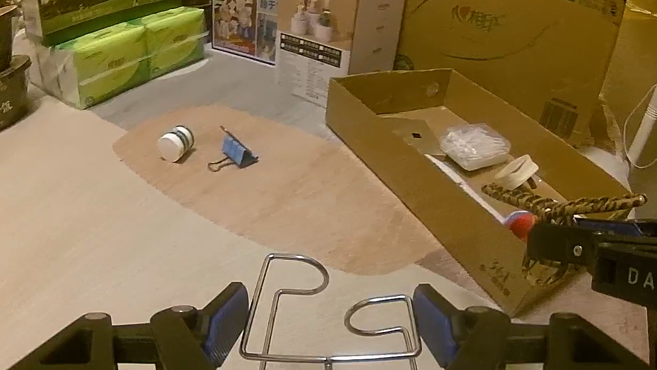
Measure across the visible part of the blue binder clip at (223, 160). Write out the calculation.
True span: about 4.4 cm
Endpoints: (213, 172), (240, 142)
Span in the image = sqrt((240 - 213)^2 + (172 - 142)^2) = 40 px
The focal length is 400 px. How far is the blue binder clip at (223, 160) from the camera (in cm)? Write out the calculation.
Depth = focal length * true span / span in the image = 400 * 4.4 / 40 = 44.0 cm
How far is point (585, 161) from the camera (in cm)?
40.1
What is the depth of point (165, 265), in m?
0.305
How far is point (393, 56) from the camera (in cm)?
58.9
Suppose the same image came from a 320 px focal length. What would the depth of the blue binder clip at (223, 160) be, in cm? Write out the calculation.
Depth = focal length * true span / span in the image = 320 * 4.4 / 40 = 35.2 cm
